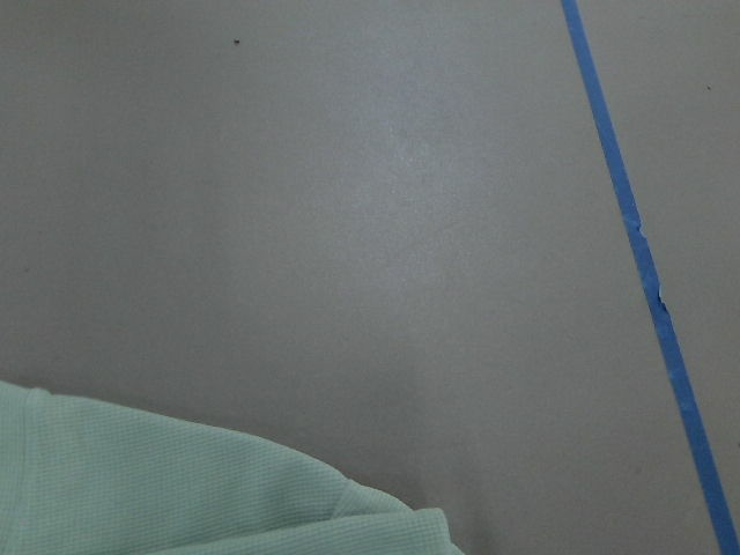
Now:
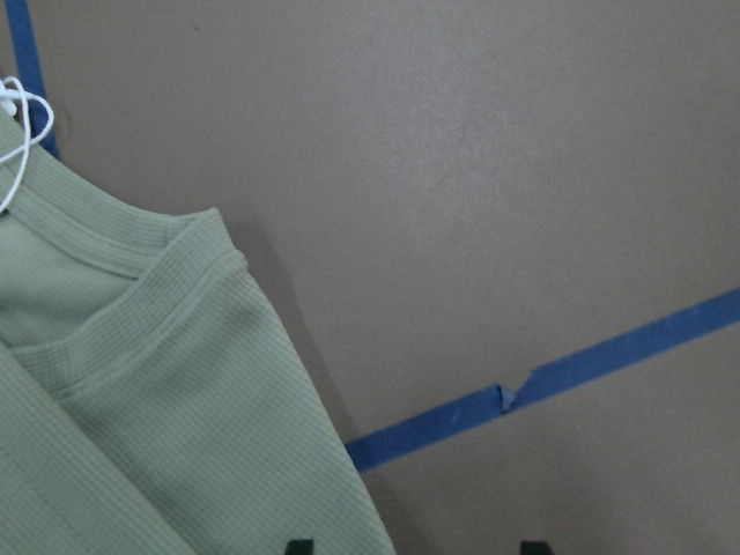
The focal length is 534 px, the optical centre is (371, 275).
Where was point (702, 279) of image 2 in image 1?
out of view
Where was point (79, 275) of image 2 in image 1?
out of view
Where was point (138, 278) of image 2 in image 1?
out of view
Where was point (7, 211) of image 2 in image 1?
out of view
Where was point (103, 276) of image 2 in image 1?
out of view
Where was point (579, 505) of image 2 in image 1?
out of view
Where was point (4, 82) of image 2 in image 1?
out of view
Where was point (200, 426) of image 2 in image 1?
out of view
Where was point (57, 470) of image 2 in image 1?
out of view
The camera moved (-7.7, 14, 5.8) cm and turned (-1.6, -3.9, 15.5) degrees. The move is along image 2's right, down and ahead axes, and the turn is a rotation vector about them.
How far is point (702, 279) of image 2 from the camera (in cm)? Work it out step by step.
Match in image 1: out of view, so can't triangulate
Estimated depth ≈ 17.4 cm
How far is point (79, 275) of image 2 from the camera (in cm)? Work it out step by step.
Match in image 1: out of view, so can't triangulate
Estimated depth ≈ 18.8 cm
